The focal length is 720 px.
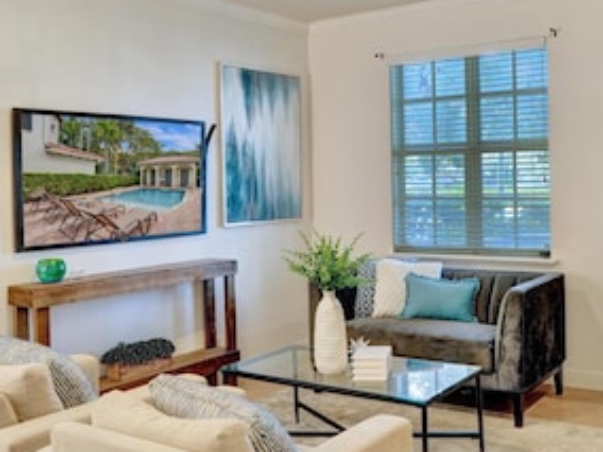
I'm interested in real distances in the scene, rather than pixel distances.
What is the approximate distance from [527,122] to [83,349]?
3075mm

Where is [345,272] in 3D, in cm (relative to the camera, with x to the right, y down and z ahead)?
(23, 23, 365)

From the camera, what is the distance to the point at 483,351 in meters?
3.92

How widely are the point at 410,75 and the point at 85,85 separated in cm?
226

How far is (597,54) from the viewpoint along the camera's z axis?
4323 mm

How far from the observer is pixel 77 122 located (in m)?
4.21

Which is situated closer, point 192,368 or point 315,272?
point 315,272

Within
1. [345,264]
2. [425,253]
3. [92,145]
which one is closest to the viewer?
[345,264]

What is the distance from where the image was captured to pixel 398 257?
205 inches

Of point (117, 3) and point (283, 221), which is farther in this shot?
point (283, 221)

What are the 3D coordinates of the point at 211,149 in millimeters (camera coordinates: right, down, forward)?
(-594, -530, 5014)

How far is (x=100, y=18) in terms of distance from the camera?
434cm

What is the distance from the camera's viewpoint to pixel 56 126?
4.11 meters

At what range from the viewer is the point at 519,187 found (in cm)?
475

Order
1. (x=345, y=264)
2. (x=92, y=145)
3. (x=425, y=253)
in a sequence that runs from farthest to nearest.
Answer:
(x=425, y=253)
(x=92, y=145)
(x=345, y=264)

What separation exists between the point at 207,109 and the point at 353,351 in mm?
2191

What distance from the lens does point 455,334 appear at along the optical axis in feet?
13.4

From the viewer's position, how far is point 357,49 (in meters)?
5.48

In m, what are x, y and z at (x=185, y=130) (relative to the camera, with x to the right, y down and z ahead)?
(-0.73, -0.63, 4.81)

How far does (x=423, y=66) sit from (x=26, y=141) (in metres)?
2.68

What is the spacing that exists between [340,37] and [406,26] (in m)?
0.60

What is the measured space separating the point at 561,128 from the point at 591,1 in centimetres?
83

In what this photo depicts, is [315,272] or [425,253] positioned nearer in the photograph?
[315,272]
